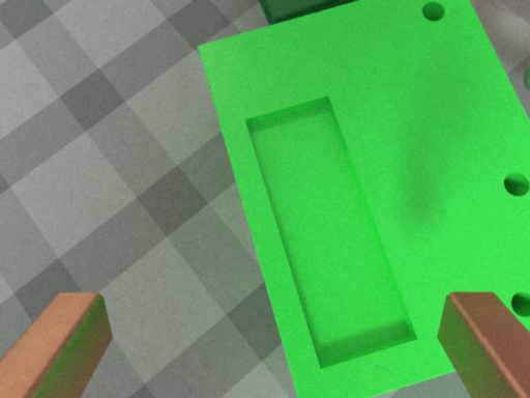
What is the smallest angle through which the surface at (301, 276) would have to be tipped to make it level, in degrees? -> 0
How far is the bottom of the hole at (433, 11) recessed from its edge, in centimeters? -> 0.7
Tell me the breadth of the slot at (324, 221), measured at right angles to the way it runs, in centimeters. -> 2.6
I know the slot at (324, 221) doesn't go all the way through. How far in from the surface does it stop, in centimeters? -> 0.4
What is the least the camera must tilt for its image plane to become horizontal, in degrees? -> 13
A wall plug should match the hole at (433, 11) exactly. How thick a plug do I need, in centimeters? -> 0.7
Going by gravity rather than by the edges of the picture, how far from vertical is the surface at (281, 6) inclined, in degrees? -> 90
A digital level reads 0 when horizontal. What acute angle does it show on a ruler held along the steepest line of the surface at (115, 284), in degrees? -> 0
